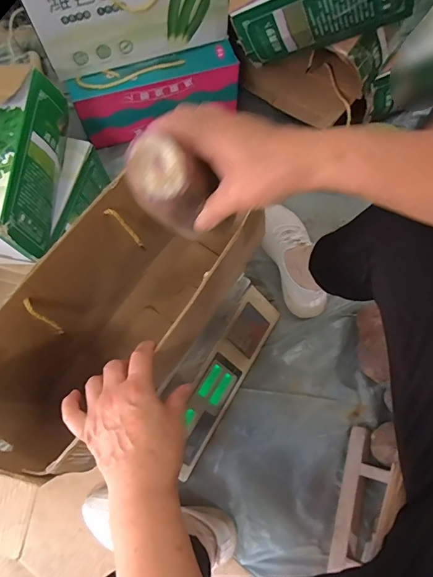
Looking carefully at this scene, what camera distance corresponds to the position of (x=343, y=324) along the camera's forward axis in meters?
0.756

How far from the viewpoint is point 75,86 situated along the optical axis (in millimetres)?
777

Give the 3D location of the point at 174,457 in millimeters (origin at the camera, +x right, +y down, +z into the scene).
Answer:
(-33, 132, 312)

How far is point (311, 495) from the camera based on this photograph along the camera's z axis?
67.1cm

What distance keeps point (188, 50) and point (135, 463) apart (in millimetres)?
796

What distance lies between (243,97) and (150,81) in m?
0.235

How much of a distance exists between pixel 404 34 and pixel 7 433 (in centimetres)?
103.0

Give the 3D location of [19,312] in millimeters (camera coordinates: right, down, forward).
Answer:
(-209, 25, 422)

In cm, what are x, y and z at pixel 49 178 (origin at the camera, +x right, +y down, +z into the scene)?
(-25.7, -17.0, 61.4)

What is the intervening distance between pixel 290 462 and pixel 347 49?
28.54 inches

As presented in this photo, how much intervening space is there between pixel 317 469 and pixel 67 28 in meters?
0.882

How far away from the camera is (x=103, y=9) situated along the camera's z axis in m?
0.687

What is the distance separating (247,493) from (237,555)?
0.091m

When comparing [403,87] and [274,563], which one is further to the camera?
[403,87]

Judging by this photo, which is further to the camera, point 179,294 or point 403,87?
point 403,87

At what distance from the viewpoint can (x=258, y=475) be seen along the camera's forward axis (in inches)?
26.68

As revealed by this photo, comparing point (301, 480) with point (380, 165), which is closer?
point (380, 165)

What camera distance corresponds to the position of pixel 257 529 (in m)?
0.653

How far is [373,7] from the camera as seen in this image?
0.629 metres

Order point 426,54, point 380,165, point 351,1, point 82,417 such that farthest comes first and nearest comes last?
point 426,54
point 351,1
point 82,417
point 380,165

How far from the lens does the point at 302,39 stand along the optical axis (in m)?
0.685

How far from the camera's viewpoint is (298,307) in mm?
746

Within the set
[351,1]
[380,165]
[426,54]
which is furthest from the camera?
[426,54]
